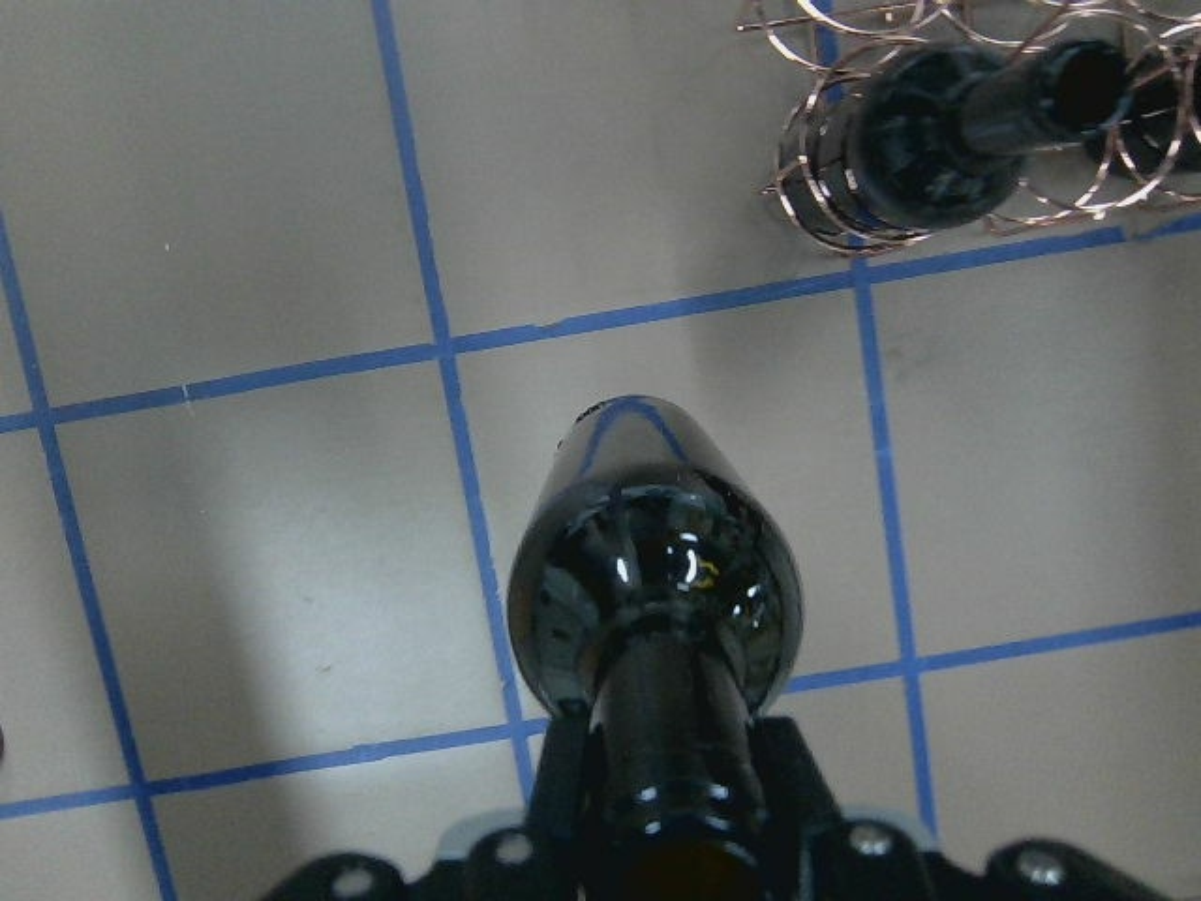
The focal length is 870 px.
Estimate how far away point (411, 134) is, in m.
0.487
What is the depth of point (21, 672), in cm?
53.1
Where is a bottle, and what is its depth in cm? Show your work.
Pixel: (924, 149)
Edge pixels: (919, 49), (1015, 186)
Apparent size = √((1015 − 919)² + (186 − 49)²) = 167 px
Real size ≈ 6.5 cm
Distance from the camera = focal length × real size ÷ apparent size = 870 × 6.5 ÷ 167 = 33.9 cm
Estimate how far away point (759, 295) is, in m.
0.502
